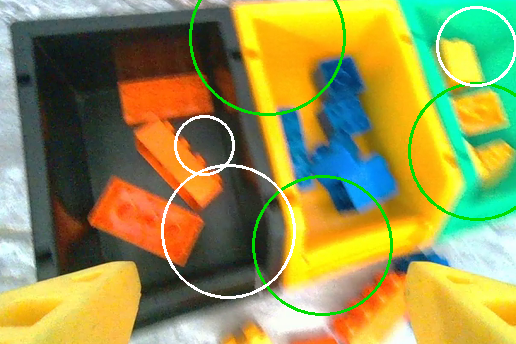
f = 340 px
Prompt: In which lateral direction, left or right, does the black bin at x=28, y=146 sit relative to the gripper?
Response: Left

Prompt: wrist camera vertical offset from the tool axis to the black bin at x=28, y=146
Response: Up by 0.2 inches

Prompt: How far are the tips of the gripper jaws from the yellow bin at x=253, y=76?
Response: 5.2 inches

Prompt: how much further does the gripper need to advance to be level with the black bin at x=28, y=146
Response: 3.1 inches

